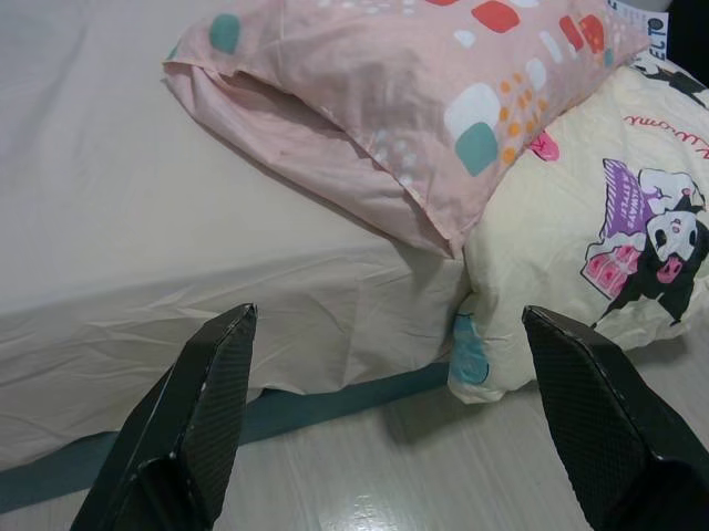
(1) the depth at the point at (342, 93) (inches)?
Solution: Around 17.9 in
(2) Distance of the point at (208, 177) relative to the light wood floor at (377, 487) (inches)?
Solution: Around 21.7 in
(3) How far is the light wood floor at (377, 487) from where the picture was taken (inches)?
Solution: Around 27.8 in
